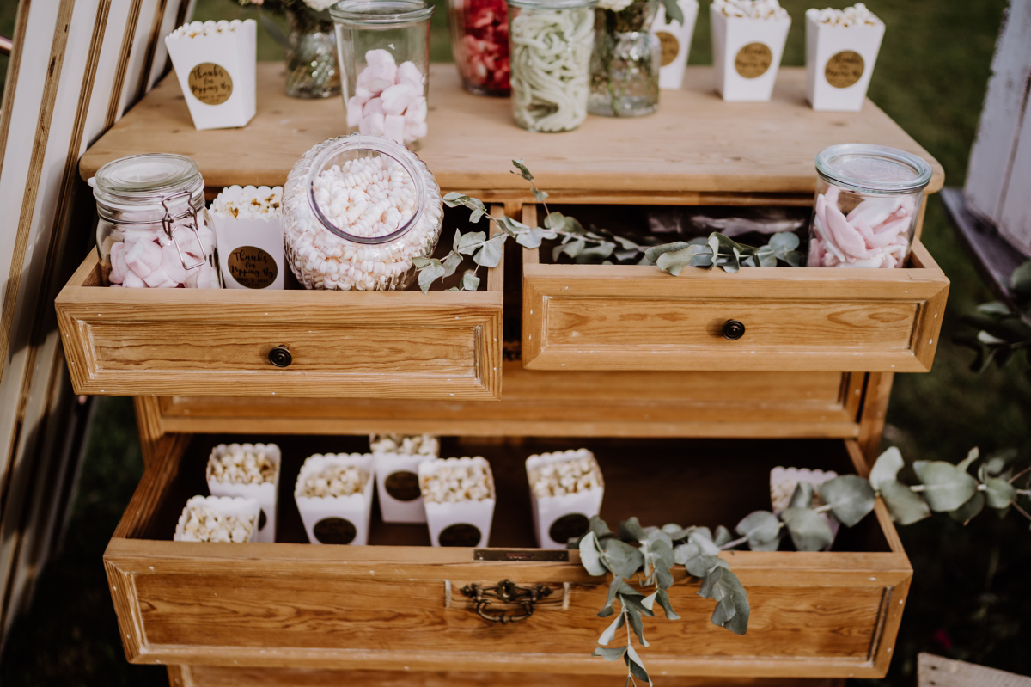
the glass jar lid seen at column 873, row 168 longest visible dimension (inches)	4
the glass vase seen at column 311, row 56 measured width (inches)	2
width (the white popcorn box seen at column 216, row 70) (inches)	3
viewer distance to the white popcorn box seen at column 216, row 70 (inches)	49
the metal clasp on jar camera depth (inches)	43
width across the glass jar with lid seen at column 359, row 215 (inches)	6
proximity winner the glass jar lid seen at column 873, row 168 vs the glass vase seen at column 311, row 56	glass jar lid
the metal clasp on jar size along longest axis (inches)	3
